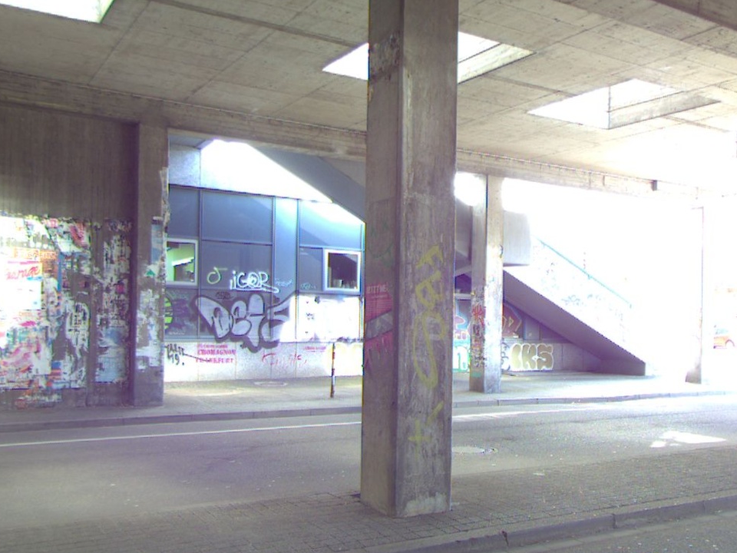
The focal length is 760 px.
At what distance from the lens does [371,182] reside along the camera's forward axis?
547 cm

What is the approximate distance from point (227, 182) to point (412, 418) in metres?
12.6

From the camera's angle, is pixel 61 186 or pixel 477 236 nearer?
pixel 61 186

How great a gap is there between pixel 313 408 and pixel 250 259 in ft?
18.1

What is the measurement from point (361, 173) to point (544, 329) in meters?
16.9

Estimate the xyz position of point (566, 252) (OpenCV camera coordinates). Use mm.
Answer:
(5795, -679, 21940)

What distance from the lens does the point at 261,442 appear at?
8790 mm

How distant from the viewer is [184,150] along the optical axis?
16522 millimetres

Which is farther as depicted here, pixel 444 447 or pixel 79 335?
pixel 79 335

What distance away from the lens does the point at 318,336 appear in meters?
18.0

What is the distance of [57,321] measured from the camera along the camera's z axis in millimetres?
11959

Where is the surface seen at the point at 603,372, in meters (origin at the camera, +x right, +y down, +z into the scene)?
(6.14, 2.42, 19.41)

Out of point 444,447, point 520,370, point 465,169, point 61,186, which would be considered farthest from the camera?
point 520,370

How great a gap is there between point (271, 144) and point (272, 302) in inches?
173

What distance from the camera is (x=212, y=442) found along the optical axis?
875 centimetres

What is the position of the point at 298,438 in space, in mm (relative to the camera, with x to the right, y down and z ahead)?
(-849, 1883, 9100)

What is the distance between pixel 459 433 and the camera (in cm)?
951

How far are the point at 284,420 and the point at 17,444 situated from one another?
3577mm

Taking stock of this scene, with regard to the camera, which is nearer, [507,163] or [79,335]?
[79,335]

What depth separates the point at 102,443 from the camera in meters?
8.75

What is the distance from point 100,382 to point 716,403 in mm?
10754

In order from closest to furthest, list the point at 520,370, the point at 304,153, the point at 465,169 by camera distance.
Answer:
the point at 304,153 < the point at 465,169 < the point at 520,370

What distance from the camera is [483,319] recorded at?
15.8 m
